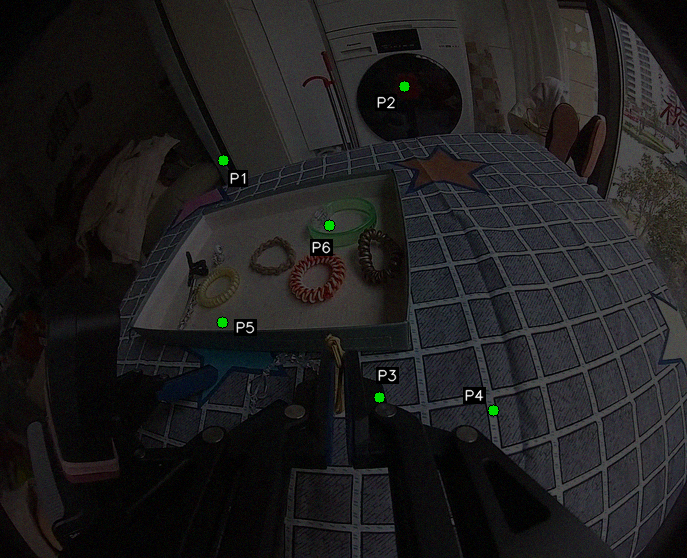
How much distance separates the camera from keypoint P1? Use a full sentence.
In this image, the depth of keypoint P1 is roughly 1.014 m.
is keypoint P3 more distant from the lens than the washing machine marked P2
No
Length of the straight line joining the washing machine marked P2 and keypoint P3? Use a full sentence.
Measured point to point, the washing machine marked P2 and keypoint P3 are 1.278 m apart.
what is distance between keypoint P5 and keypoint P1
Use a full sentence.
Measured in 3D, the distance from keypoint P5 to keypoint P1 is 1.076 m.
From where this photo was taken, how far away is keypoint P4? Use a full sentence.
The estimated depth of keypoint P4 from the camera is 0.132 m.
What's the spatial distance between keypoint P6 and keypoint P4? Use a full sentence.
Keypoint P4 lies at a distance from keypoint P6 of about 0.244 m.
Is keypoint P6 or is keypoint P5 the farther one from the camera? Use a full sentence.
Of keypoint P6 and keypoint P5, the one sitting further away is keypoint P6.
